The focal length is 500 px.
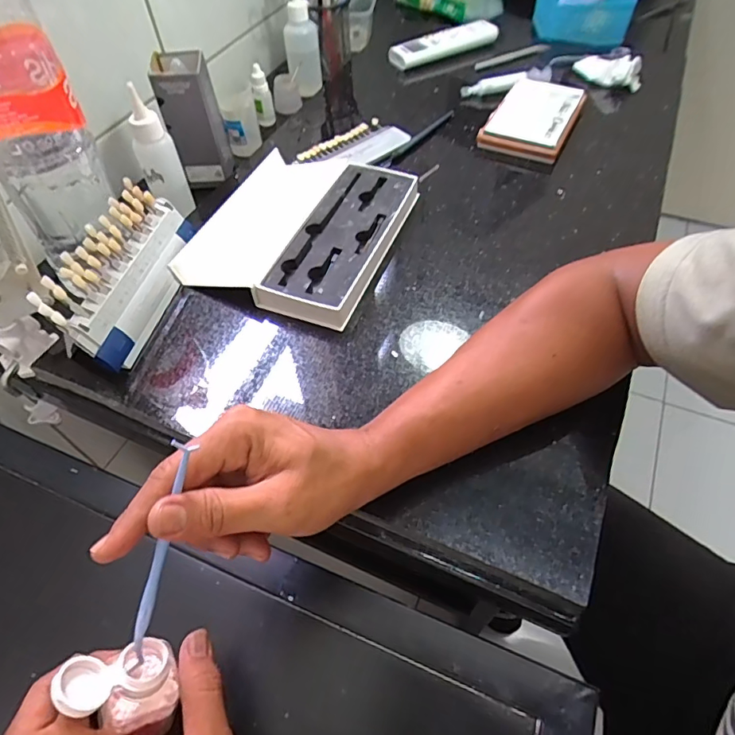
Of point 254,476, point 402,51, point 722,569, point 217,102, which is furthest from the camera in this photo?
point 402,51

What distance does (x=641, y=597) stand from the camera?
483 mm

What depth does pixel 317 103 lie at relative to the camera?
2.364 feet

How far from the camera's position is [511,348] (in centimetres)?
33.8

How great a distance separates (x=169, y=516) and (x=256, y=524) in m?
0.044

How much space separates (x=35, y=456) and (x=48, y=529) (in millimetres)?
73

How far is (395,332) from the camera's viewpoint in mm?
436

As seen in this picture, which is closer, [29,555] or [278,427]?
[278,427]

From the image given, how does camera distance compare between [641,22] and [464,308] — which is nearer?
[464,308]

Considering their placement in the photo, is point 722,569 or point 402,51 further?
point 402,51

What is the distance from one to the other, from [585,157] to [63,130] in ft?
1.697

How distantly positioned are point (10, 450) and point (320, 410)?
303 mm

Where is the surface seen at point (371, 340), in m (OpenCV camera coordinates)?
(0.004, -0.023, 0.432)

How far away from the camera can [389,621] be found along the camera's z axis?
0.366m

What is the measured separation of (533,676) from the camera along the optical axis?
34.3 centimetres

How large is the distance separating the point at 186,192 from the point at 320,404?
0.303 metres

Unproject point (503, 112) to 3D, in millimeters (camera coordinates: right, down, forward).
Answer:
(185, -346, 672)

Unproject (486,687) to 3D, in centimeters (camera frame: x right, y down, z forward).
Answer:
(8.2, 21.9, 33.9)

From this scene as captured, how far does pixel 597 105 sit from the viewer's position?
64.5 cm

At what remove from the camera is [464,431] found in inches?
12.88

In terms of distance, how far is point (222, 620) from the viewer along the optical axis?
1.211 ft

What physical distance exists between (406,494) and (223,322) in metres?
0.230

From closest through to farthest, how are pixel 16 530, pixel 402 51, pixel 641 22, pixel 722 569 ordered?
pixel 16 530 < pixel 722 569 < pixel 402 51 < pixel 641 22
